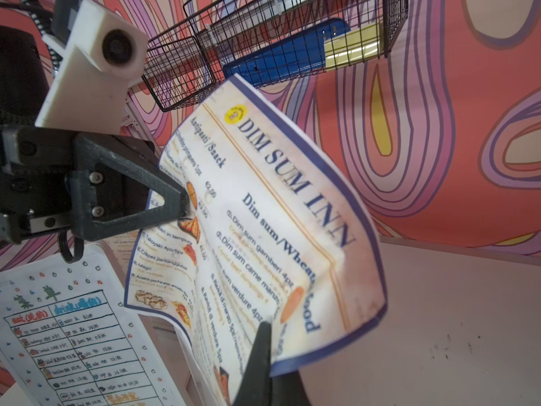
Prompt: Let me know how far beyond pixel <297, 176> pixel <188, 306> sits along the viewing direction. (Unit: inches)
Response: 3.3

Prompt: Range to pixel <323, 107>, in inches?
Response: 18.1

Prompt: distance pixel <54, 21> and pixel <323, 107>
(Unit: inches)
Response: 15.9

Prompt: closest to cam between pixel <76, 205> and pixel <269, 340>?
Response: pixel <269, 340>

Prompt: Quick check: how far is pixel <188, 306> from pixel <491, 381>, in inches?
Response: 15.1

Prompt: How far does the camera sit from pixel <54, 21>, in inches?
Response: 5.8

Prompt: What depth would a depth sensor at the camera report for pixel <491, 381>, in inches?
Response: 11.1

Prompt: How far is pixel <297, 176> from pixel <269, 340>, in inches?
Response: 2.4

